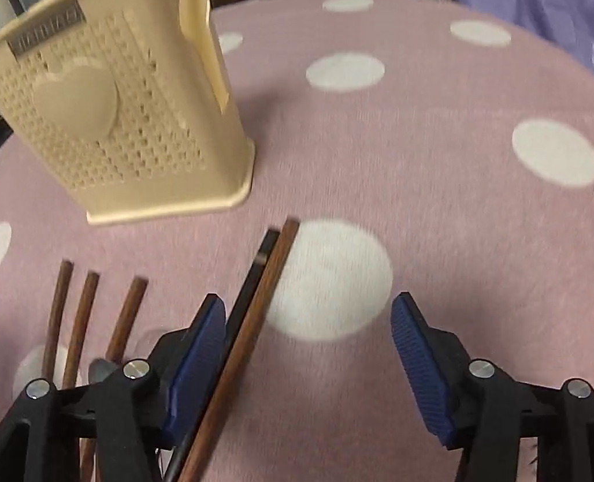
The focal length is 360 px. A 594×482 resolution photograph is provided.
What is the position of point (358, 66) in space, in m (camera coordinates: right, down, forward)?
(0.055, -0.156, 0.288)

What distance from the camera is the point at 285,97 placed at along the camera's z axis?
0.28 meters

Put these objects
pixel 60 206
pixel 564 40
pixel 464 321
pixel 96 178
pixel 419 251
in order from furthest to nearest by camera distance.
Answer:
pixel 564 40, pixel 60 206, pixel 96 178, pixel 419 251, pixel 464 321

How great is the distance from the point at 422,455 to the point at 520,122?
228 mm

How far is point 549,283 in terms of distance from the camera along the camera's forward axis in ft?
0.48

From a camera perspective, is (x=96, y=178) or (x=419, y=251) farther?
(x=96, y=178)

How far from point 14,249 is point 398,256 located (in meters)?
0.31

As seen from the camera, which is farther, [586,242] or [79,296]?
[79,296]

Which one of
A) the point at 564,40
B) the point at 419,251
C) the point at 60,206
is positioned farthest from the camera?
the point at 564,40

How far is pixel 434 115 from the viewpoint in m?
0.23

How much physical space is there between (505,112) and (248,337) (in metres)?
0.24

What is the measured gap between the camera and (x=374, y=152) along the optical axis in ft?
0.73

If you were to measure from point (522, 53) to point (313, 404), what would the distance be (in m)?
0.36

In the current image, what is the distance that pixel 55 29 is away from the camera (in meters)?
0.11

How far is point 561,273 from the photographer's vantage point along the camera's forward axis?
0.484 ft

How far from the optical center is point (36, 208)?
26.8 centimetres

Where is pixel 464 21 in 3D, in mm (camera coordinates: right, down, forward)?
(194, -250, 320)

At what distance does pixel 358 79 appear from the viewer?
0.28 m

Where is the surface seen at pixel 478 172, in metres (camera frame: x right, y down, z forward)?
(0.112, -0.041, 0.196)

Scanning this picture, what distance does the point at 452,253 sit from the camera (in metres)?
0.17

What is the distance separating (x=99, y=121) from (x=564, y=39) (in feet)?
2.38

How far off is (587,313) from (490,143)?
0.13 meters

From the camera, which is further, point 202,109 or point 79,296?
point 79,296
